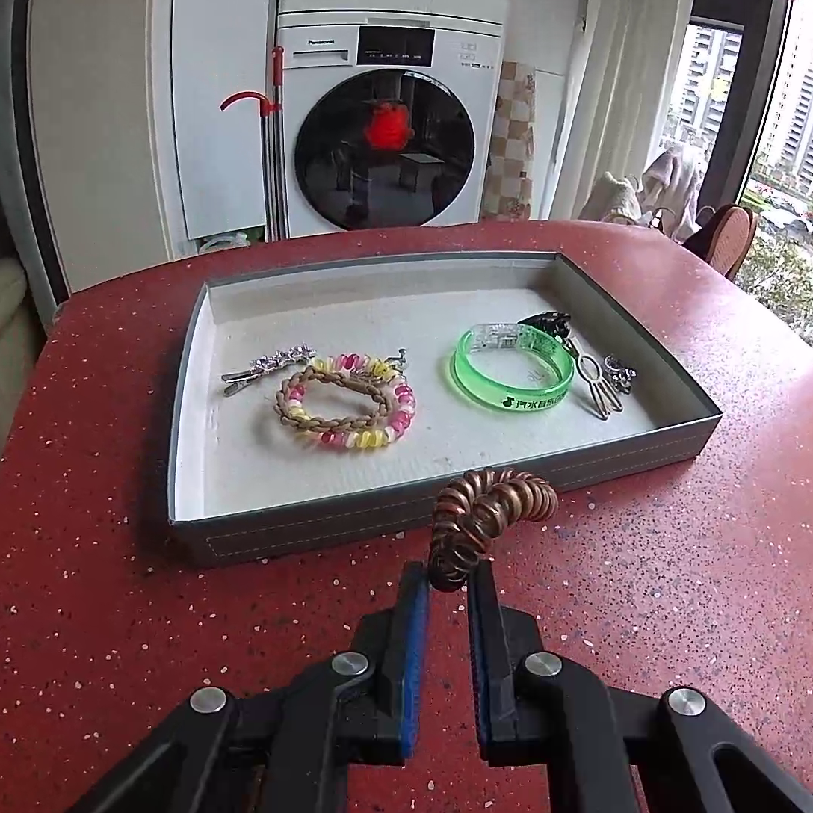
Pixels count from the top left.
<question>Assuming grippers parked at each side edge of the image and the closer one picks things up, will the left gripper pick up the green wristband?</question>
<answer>no</answer>
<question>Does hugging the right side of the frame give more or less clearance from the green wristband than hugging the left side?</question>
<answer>less</answer>
